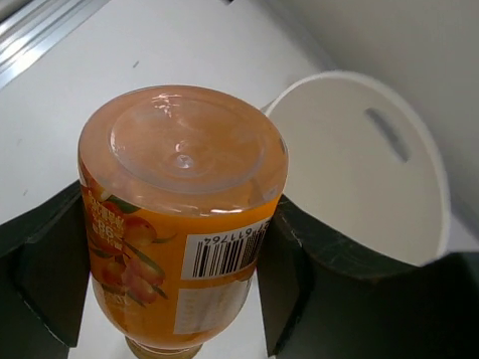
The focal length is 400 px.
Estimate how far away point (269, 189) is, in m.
0.10
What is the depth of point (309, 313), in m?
0.07
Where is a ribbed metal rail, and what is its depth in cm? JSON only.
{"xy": [7, 59], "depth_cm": 47.7}
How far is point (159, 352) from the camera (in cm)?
13.6
